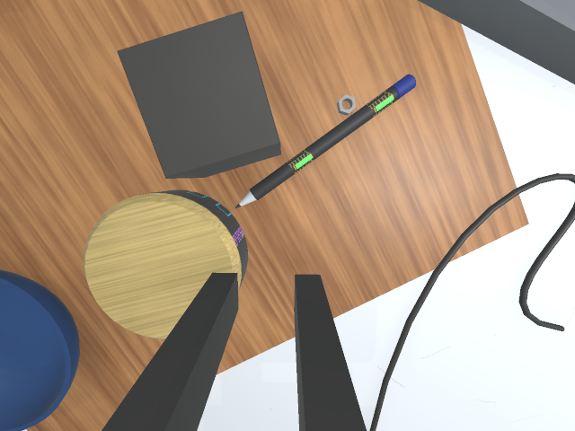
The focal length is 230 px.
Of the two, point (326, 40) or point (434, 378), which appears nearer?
point (326, 40)

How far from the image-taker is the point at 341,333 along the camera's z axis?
171 millimetres

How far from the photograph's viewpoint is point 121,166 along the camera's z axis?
0.482 ft

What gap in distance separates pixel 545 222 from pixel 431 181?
0.088 metres

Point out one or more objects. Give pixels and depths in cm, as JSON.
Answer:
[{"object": "block", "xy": [202, 99], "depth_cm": 9.4}, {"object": "nut", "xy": [349, 101], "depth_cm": 14.1}, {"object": "bowl", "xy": [33, 352], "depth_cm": 16.3}, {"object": "pen", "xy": [330, 139], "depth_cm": 13.8}, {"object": "can", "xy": [160, 257], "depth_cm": 12.1}]

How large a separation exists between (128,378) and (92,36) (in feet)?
0.751

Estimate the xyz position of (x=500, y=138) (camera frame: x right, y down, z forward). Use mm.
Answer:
(138, -50, 150)

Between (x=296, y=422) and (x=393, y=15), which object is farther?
(x=296, y=422)

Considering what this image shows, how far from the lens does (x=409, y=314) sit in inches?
6.68

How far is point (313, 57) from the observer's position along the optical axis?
13.9 cm

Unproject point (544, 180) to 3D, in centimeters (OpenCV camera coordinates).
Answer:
(16.8, -2.3, 15.1)

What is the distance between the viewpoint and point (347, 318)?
0.555 feet

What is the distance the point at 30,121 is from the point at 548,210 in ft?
1.119

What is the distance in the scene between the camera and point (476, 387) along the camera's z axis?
18.2 cm

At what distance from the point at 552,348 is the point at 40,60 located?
15.78 inches

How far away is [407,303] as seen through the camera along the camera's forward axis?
0.168m

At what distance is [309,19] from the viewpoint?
13.5cm
